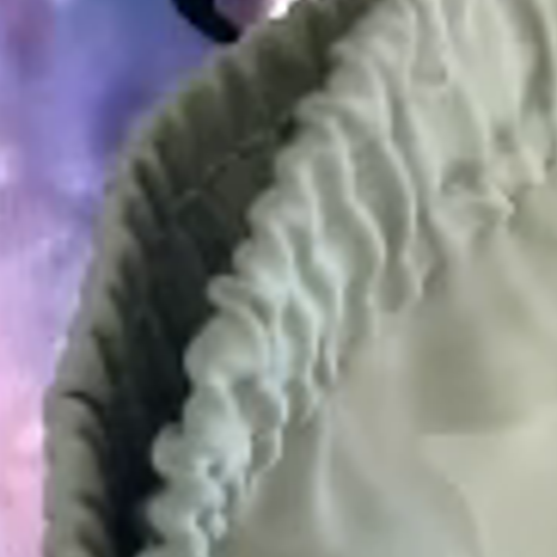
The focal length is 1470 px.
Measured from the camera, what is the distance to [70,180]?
0.612ft

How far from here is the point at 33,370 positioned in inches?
7.50

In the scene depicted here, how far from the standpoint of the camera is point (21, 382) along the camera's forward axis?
0.190m

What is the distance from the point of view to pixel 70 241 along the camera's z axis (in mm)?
189

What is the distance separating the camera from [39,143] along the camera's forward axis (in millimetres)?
184

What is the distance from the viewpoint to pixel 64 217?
0.187m

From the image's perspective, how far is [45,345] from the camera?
0.625 feet
